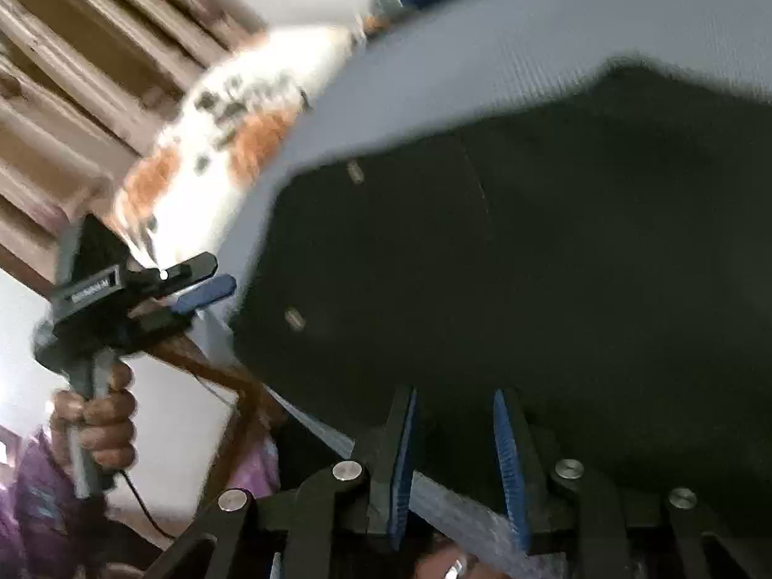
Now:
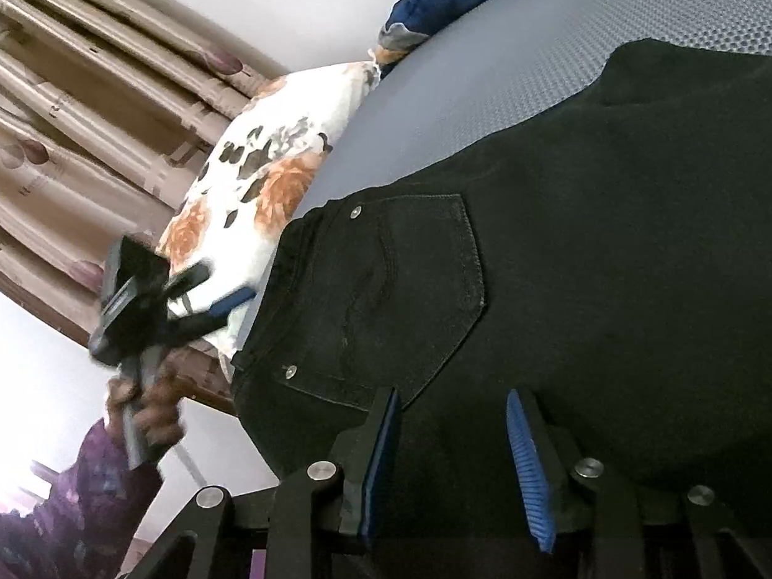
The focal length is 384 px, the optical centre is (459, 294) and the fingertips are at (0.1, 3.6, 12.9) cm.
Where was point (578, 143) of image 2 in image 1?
[572, 139]
